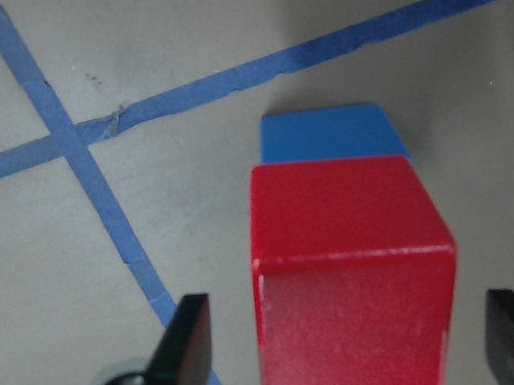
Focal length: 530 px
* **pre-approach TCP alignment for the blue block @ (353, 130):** right by 0.005 m, then up by 0.050 m
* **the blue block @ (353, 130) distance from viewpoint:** 0.190 m
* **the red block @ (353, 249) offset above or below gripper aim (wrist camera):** up by 0.031 m
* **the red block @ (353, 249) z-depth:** 0.123 m
